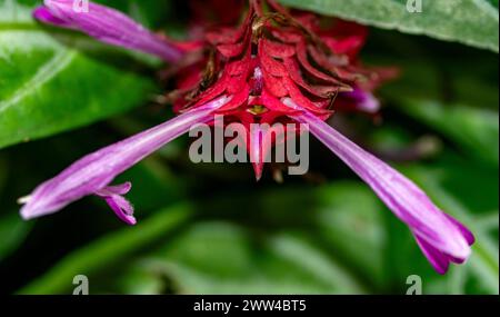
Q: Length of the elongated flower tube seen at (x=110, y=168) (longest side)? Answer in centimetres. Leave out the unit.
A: 4.5
